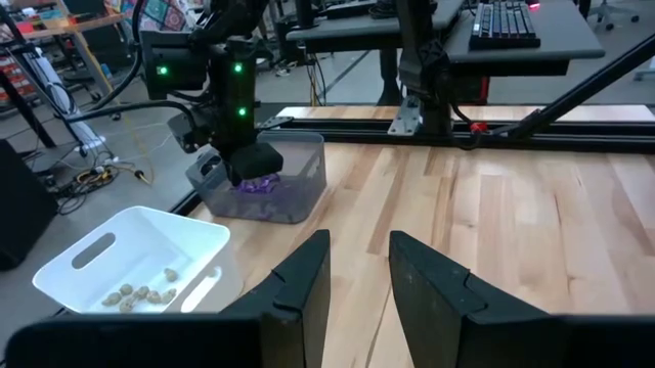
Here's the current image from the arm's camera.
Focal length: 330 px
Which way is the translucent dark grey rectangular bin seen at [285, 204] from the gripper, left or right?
left

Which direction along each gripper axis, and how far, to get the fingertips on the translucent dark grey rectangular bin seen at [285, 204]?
left by 76 mm / down by 129 mm / forward by 338 mm

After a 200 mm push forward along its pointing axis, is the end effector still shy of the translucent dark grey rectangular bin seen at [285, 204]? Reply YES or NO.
YES

